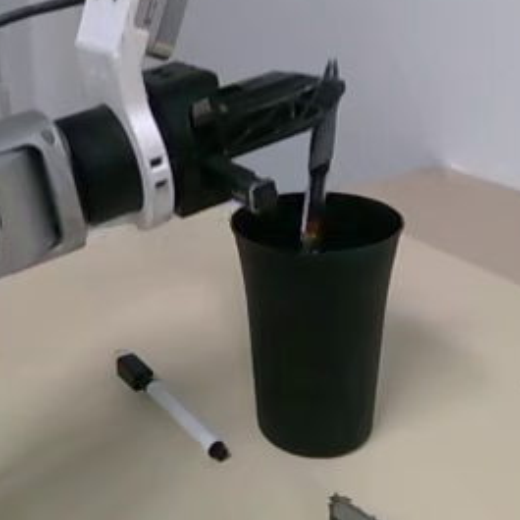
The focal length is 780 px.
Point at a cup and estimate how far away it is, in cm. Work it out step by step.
Position in the image: (316, 330)
Opposite edges: (316, 201), (316, 458)
Apparent size = 458 − 201 = 257 px
Physical size ≈ 12.6 cm
Distance from the camera = focal length × physical size ÷ apparent size = 780 × 12.6 ÷ 257 = 38.2 cm
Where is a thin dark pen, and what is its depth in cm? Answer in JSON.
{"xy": [318, 157], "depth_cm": 38.2}
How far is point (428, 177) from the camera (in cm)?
81.0
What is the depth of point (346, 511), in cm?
29.9
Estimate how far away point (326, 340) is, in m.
0.358
